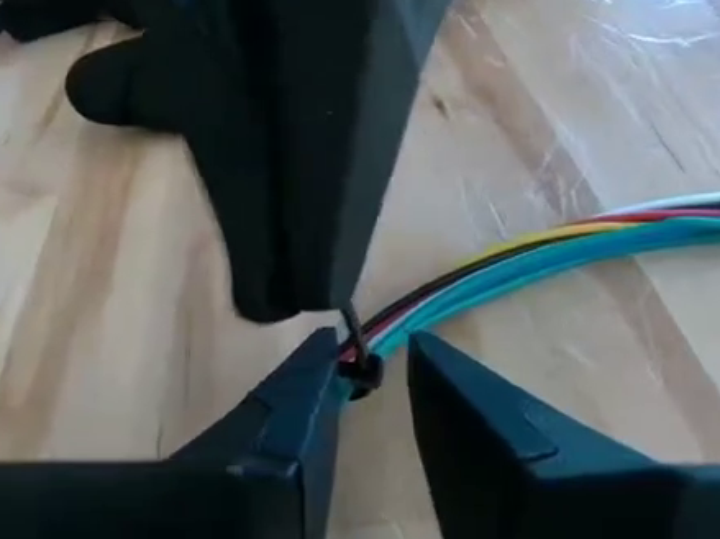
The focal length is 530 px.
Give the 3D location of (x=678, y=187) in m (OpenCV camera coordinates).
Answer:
(0.086, -0.022, 0.149)

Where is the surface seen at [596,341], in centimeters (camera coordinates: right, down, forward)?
(5.4, 1.6, 12.5)

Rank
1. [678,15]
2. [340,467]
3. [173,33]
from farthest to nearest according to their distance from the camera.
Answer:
1. [678,15]
2. [340,467]
3. [173,33]

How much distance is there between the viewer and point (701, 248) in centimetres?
13.7

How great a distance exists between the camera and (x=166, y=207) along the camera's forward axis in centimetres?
18.0

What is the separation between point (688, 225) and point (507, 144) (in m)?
0.057

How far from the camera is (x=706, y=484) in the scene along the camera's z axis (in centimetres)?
3.7

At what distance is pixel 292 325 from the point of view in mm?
142

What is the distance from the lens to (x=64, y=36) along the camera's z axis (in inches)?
11.25

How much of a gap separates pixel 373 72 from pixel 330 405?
4.8cm

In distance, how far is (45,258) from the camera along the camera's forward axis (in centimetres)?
17.3

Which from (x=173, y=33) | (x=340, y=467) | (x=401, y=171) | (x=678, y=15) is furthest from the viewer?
(x=678, y=15)

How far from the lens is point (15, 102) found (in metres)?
0.247

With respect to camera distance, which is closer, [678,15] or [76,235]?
[76,235]

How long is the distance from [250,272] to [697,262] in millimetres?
116

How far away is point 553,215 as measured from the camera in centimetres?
15.0

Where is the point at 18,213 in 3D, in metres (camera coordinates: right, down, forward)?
(-0.128, -0.021, 0.191)

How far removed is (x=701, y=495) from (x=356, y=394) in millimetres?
91

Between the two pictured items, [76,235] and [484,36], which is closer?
[76,235]

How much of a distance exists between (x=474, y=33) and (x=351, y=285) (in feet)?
0.570

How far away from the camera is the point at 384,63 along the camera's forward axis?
0.068 m
